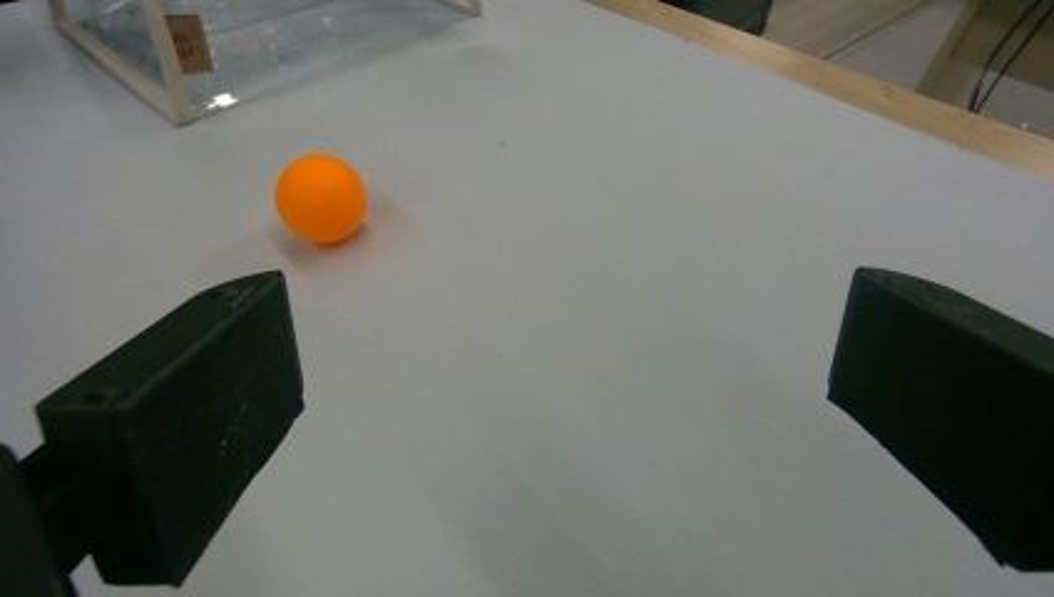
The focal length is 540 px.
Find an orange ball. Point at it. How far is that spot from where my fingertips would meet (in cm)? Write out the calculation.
Where the fingertips would meet: at (568, 339), depth ≈ 11.2 cm
Orange ball: at (319, 192), depth ≈ 23.5 cm
Forward = object depth − fingertip depth = 23.5 − 11.2 = 12.3 cm
Right of the fingertips ≈ -9.8 cm
Down from the fingertips ≈ -5.5 cm
Distance = √(forward² + right² + down²) = √(12.3² + (-9.8)² + (-5.5)²) = 16.7 cm
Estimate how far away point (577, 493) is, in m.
0.181
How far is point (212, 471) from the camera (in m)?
0.067
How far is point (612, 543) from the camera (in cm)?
17.1
